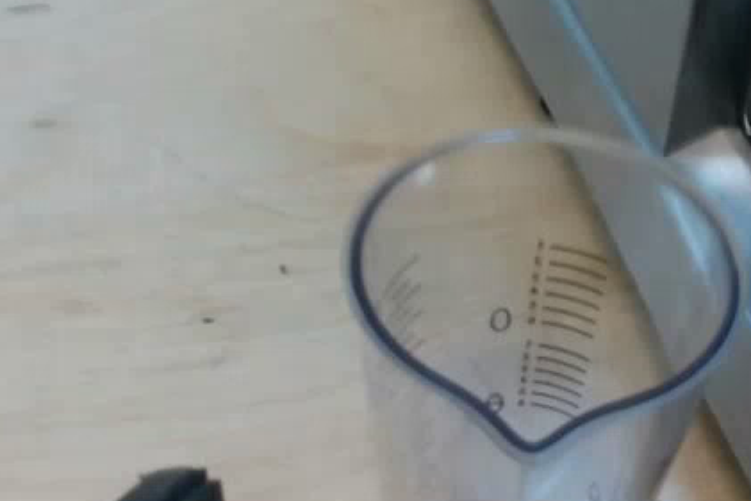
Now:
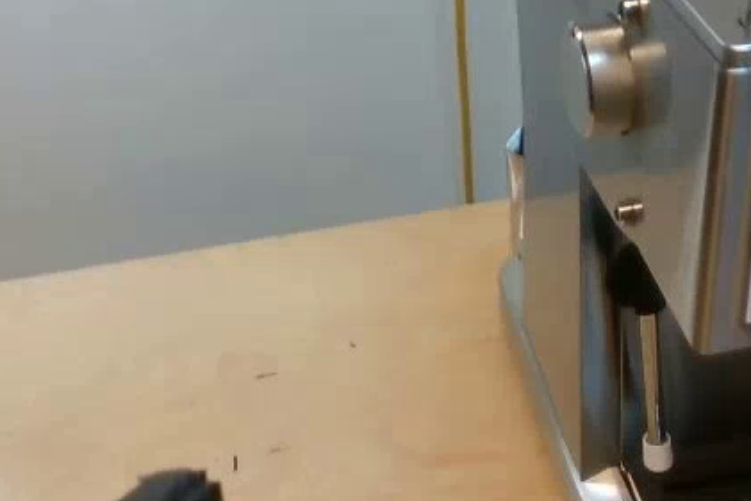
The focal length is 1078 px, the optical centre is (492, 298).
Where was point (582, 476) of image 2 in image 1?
[668, 146]
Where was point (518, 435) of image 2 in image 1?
[495, 120]
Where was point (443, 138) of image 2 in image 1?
out of view
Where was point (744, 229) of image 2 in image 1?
out of view
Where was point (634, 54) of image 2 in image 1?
out of view
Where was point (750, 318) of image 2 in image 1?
out of view
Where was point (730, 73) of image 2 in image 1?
out of view
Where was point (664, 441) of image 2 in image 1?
out of view
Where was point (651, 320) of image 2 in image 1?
out of view
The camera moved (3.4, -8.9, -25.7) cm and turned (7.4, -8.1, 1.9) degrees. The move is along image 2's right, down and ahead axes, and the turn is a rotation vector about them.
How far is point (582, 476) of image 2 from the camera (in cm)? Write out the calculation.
Match in image 1: (668, 146)
Lens distortion: small
With the camera's turn undone = (668, 146) rotated by (-7.4, 8.1, -1.9) degrees = (824, 275)
Parallax in x = 824 - 582 = 242 px
Pixels from centre = 824 - 492 = 332 px
Depth = (focal length * move right - pixels from centre * move ahead) / parallax = (1078 * 3.4 - 332 * (-25.7)) / 242 = (3665.2 - (-8532.4)) / 242 = 12197.6 / 242 = 50.4 cm
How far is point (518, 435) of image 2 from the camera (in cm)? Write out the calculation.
Match in image 1: (495, 120)
Lens distortion: small
With the camera's turn undone = (495, 120) rotated by (-7.4, 8.1, -1.9) degrees = (644, 257)
Parallax in y = 257 - 435 = -178 px
Pixels from centre = 257 - 298 = -41 px
Depth = (focal length * move down - pixels from centre * move ahead) / parallax = (1078 * (-8.9) - (-41) * (-25.7)) / (-178) = (-9594.2 - 1053.7) / (-178) = -10647.9 / (-178) = 59.8 cm
